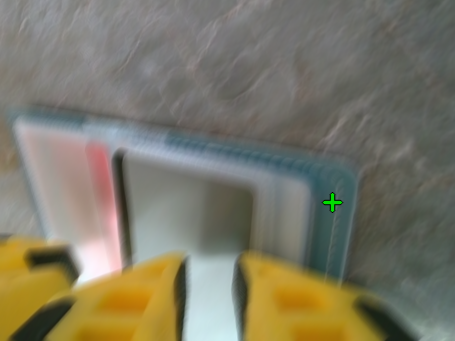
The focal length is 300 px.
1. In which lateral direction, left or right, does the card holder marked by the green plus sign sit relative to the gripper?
right
